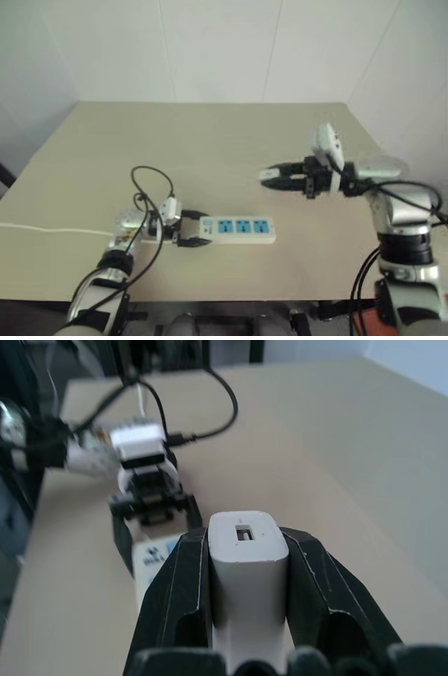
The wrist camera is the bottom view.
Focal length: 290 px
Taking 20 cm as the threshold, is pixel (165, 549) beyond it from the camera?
yes

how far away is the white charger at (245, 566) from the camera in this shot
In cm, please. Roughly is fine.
approx. 7 cm

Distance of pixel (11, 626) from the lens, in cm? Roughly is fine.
approx. 25 cm

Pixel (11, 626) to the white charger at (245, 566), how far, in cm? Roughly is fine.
approx. 28 cm

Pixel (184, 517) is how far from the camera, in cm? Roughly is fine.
approx. 35 cm

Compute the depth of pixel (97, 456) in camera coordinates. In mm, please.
approx. 334 mm

